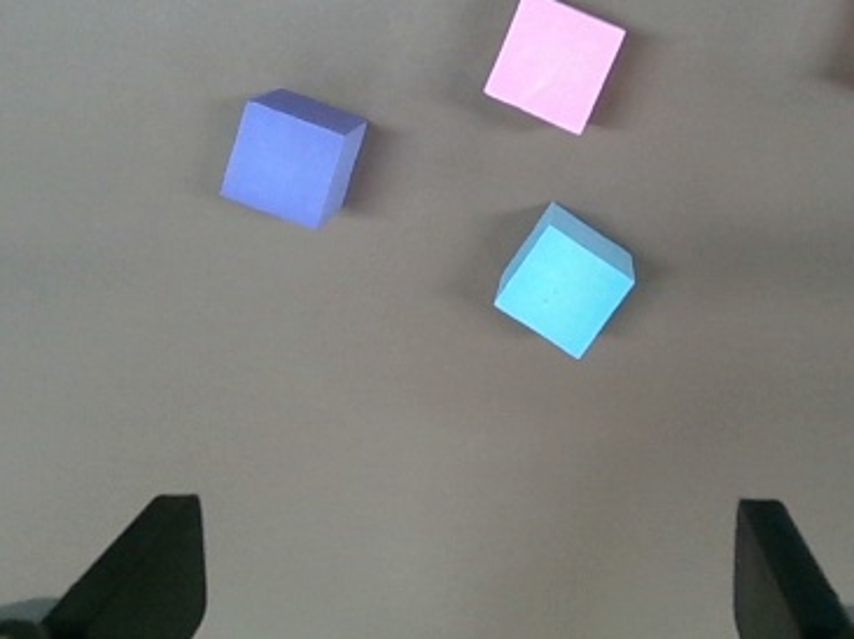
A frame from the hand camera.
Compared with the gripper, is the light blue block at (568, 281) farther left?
no

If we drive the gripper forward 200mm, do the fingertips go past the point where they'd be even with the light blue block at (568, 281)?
no

